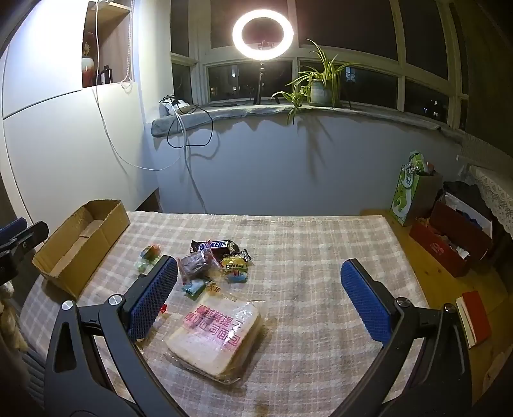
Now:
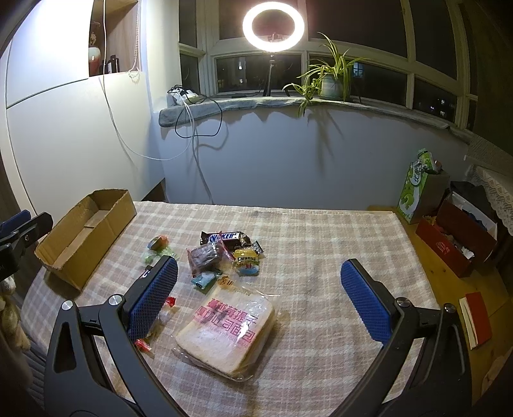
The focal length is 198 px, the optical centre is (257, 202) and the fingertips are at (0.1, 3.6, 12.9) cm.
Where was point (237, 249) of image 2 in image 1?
[226, 257]
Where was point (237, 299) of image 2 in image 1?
[223, 305]
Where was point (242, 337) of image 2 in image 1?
[228, 341]
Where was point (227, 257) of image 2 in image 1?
[216, 264]
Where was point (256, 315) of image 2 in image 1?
[241, 320]
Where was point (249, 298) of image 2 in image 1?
[235, 304]
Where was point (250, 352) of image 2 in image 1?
[237, 355]
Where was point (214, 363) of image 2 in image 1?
[202, 366]
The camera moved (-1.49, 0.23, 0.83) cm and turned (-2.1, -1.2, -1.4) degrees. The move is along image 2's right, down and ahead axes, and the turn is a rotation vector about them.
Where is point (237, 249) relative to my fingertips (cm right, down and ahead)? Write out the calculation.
In image 1: (226, 257)
Lens distortion: small
Corrected for the turn = (226, 257) rotated by (2.1, 1.2, 1.4) degrees = (229, 248)
Parallax in x = 229 - 237 = -8 px, too small to triangulate
Depth ≈ 29.2 cm
Right of the camera ≈ -3.0 cm
Down from the camera ≈ 7.1 cm
Offset = (right, down, depth) - fingertips = (-3.0, 7.1, 29.2) - (0.1, 3.6, 12.9) = (-3.1, 3.5, 16.3) cm
Would closing now pinch that exact spot? no
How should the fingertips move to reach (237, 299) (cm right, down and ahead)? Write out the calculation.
In image 1: (223, 305)
Lens distortion: too large to triangulate
Depth ≈ 20.4 cm
Right of the camera ≈ -2.3 cm
Down from the camera ≈ 10.9 cm
Offset = (right, down, depth) - fingertips = (-2.3, 10.9, 20.4) - (0.1, 3.6, 12.9) = (-2.4, 7.3, 7.5) cm
Would closing now pinch that exact spot? no
